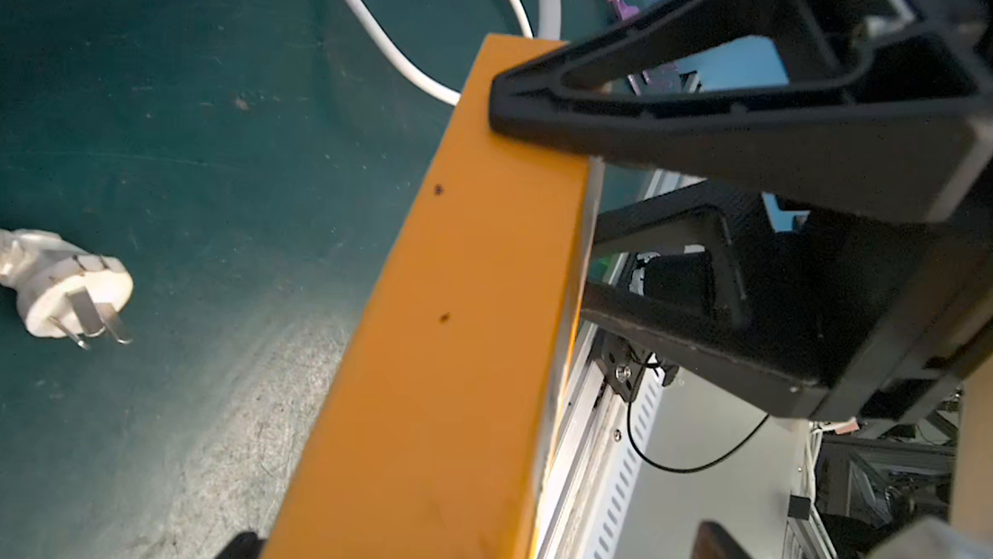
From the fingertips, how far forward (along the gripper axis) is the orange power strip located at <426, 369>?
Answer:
0.5 in
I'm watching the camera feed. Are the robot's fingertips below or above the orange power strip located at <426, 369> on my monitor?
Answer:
below
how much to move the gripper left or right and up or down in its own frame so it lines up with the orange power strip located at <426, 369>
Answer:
0.4 in to the left / 0.9 in up
